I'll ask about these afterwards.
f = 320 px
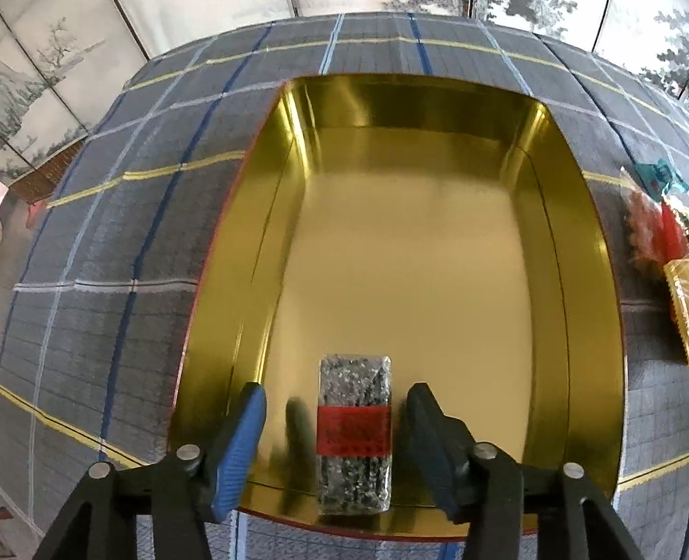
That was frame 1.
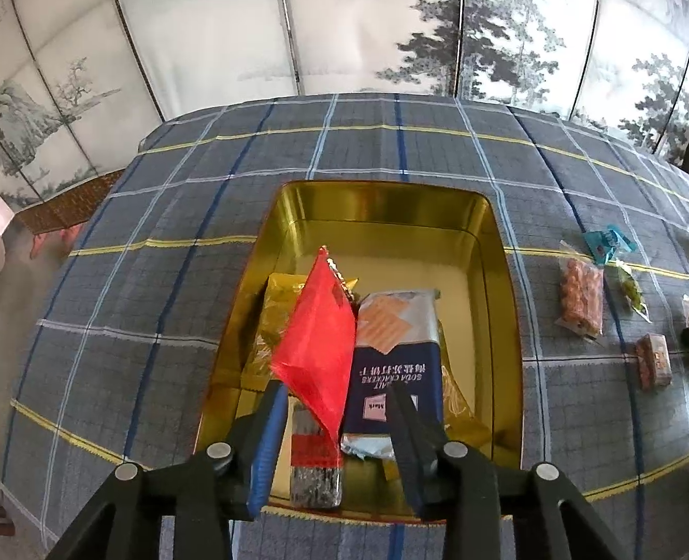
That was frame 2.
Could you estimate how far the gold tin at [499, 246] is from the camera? 210 mm from the camera.
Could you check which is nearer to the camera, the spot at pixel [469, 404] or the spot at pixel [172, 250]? The spot at pixel [469, 404] sits closer.
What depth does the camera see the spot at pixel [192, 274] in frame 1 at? I'd estimate 179 mm.
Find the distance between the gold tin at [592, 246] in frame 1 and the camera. The depth is 120 mm.
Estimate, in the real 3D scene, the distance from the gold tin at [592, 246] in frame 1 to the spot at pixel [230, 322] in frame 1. Just about 181 mm.
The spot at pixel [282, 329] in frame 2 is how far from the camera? 222 mm from the camera.
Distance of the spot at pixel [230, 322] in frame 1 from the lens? The spot at pixel [230, 322] in frame 1 sits about 145 mm away.
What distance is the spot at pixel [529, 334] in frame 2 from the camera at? It's roughly 217 mm from the lens.
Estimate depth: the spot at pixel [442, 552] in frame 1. About 103 mm from the camera.
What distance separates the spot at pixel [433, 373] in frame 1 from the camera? 143 mm, roughly.
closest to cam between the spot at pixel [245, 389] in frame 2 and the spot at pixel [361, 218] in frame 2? The spot at pixel [245, 389] in frame 2 is closer to the camera.
